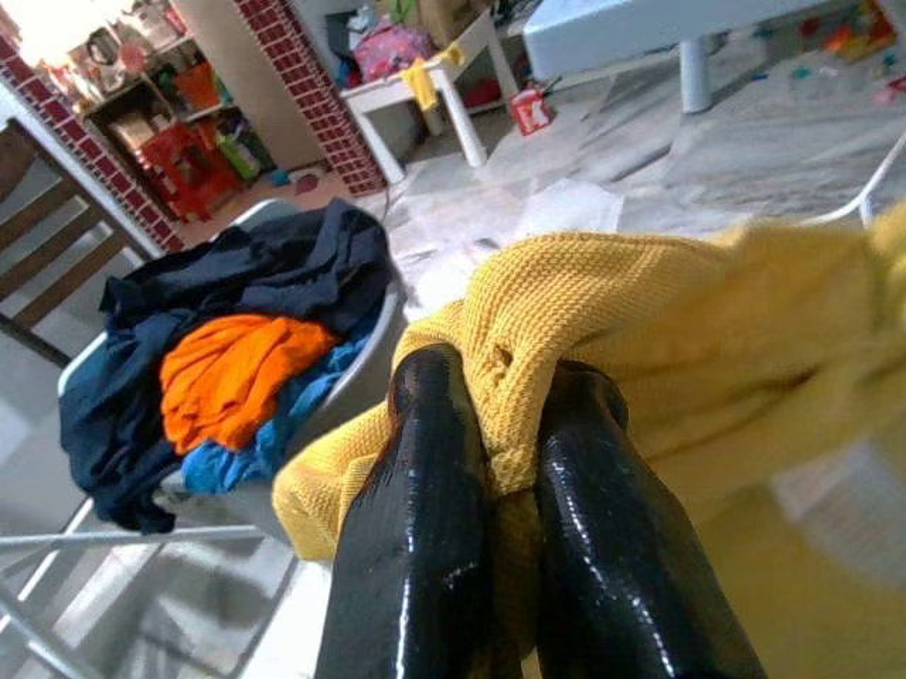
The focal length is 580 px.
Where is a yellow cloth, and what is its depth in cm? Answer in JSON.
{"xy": [224, 374], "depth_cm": 56.2}
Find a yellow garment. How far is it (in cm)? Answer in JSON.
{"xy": [753, 347], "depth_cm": 10.9}
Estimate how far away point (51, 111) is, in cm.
140.4
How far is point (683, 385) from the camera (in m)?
0.10
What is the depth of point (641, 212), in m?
1.47
